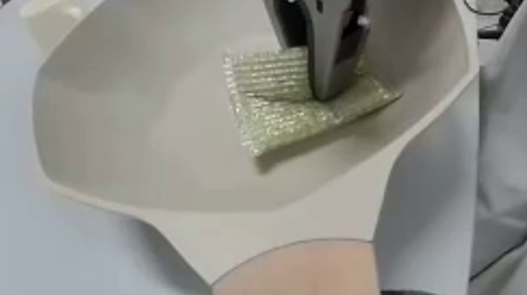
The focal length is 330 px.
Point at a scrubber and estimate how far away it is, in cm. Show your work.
Position in the image: (276, 116)
Edge pixels: (295, 49), (325, 133)
Apparent span = √((325 - 295)² + (133 - 49)²) = 89 px
Real span ≈ 6.8 cm
Distance from the camera = focal length · real span / apparent span = 330 · 6.8 / 89 = 25.2 cm
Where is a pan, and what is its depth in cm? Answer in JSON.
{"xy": [131, 103], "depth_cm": 28.0}
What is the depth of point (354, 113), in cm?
24.8
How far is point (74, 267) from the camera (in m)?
0.211
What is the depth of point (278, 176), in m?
0.235
